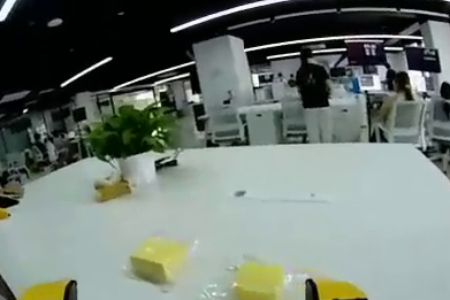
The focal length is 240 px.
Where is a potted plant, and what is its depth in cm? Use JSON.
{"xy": [126, 139], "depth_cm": 82.0}
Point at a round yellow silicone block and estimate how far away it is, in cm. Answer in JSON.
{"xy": [259, 283], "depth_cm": 30.8}
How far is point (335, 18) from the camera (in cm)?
422.5
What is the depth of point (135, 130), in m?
0.885
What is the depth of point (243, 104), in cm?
552.5
